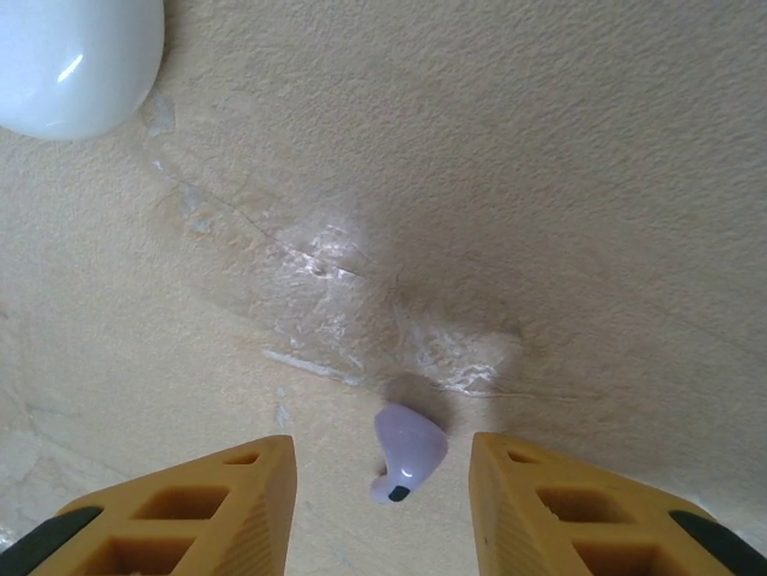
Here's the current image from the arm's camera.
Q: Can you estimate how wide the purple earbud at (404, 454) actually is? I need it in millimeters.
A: Close to 13 millimeters.
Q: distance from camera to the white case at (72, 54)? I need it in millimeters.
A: Close to 73 millimeters.
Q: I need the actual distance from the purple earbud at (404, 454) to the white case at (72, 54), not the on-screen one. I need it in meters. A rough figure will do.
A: About 0.09 meters.
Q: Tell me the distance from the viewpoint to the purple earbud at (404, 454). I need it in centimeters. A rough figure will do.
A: 9 centimeters or so.
